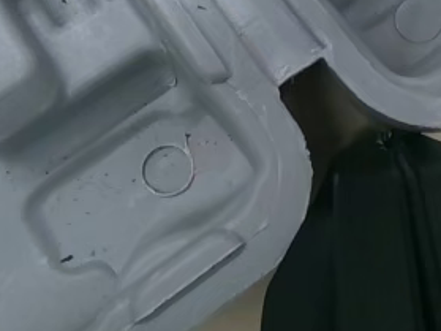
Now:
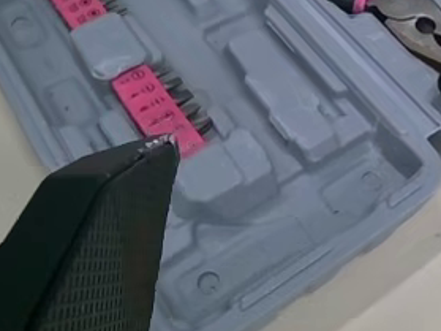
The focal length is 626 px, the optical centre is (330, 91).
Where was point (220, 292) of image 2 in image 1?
out of view
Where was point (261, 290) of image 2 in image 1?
out of view
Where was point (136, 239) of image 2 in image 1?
on the gripper
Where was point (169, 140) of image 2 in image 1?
on the gripper
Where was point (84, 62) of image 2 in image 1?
out of view
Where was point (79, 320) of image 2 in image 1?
on the gripper
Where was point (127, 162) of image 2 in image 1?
on the gripper
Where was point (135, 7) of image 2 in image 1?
out of view
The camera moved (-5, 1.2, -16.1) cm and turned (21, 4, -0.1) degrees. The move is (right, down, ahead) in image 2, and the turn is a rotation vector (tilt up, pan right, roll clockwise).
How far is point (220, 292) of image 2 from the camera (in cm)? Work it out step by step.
Same point in image 1: out of view, so can't triangulate
Estimated depth ≈ 21.0 cm
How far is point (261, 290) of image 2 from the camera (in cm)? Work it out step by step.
Same point in image 1: out of view, so can't triangulate
Estimated depth ≈ 20.0 cm
